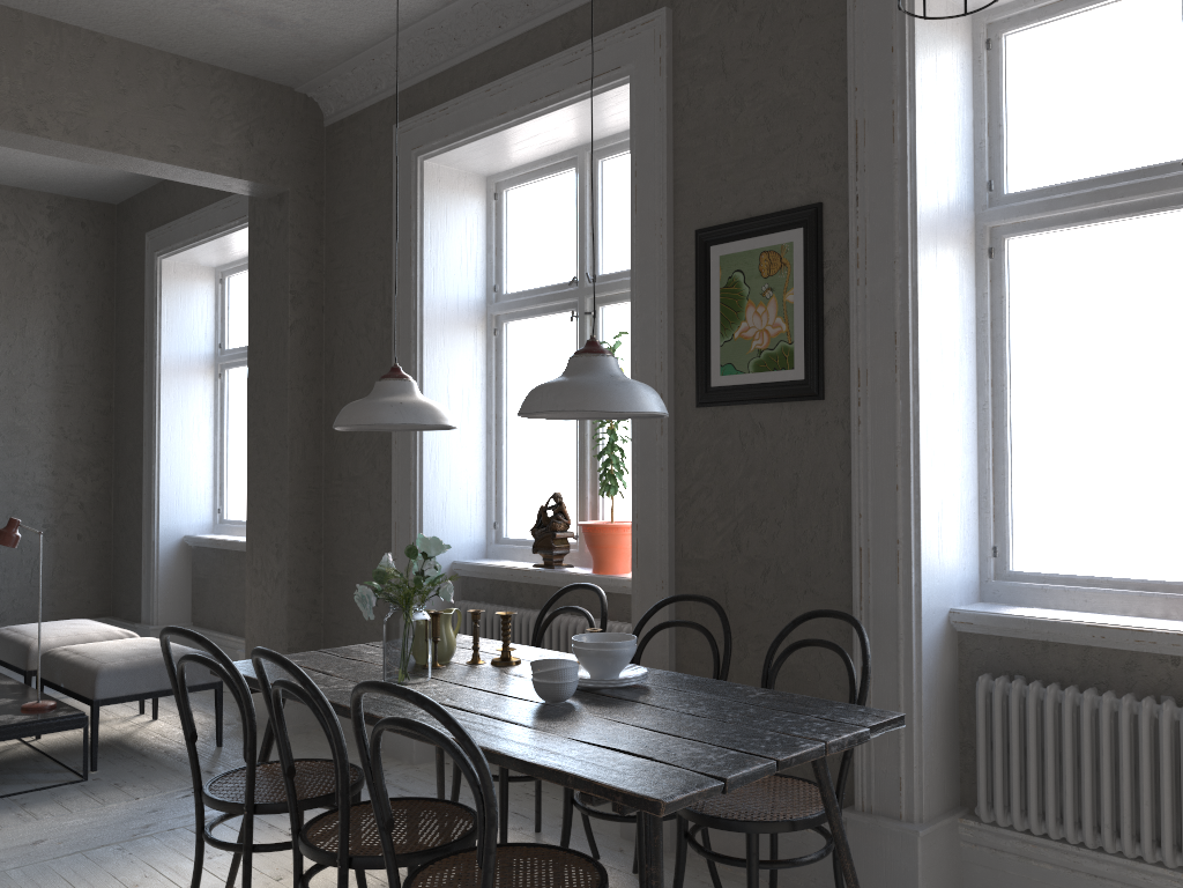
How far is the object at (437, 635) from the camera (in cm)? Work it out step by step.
Endpoints: (434, 610), (438, 667)
Real size ≈ 17.6 cm
Size in pixels = √((438 − 434)² + (667 − 610)²) = 57 px
Focal length ≈ 1020 px
Depth = focal length × real size ÷ size in pixels = 1020 × 17.6 ÷ 57 = 314.9 cm
